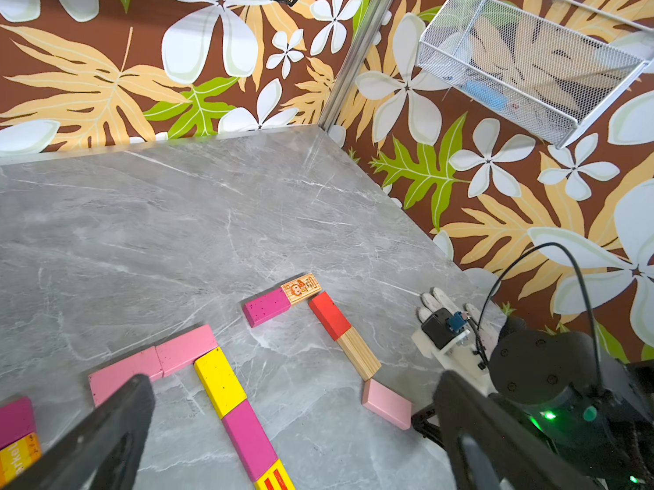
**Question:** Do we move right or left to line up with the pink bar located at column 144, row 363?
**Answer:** Left.

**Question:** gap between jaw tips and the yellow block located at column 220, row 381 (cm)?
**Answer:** 25.7 centimeters.

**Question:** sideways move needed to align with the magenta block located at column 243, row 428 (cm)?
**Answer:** Left by 4.9 centimeters.

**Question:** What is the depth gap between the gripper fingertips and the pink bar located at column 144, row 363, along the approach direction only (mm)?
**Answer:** 146 millimeters.

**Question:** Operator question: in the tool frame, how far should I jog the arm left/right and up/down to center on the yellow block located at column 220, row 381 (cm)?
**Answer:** Left by 7.7 centimeters, down by 19.5 centimeters.

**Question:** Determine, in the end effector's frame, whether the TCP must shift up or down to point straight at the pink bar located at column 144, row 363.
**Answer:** Down.

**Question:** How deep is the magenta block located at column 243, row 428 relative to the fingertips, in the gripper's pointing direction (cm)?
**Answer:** 11.5 centimeters.

